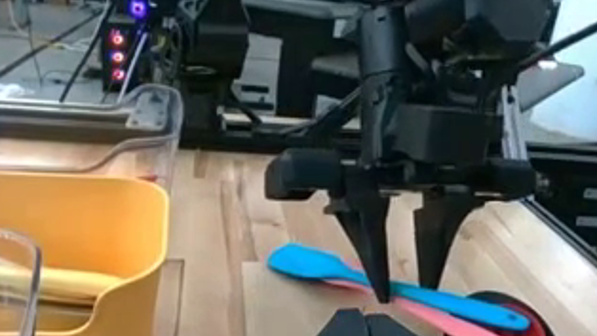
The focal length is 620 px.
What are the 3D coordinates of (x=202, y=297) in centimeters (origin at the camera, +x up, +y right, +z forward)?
(-9.4, -7.0, 44.1)

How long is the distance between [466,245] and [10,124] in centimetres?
50.1

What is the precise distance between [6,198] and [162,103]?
1.118ft

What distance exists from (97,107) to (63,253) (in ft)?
1.175

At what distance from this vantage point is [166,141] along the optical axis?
2.193 ft

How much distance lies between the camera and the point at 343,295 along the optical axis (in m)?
0.462

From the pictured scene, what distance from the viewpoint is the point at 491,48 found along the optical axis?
340mm

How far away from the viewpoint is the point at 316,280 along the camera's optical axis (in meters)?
0.482

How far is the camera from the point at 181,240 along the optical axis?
0.516 metres

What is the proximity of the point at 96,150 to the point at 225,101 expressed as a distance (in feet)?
0.568

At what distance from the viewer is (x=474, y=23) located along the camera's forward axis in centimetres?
33.4

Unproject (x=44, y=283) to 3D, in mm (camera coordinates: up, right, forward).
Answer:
(-58, -127, 305)

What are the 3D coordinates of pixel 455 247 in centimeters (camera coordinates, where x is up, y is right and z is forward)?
(-7.3, 14.3, 55.5)

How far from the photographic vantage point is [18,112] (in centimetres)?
70.4

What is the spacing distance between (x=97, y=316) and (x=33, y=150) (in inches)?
15.92

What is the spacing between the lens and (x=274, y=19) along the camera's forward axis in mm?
1035

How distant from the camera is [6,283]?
294 mm
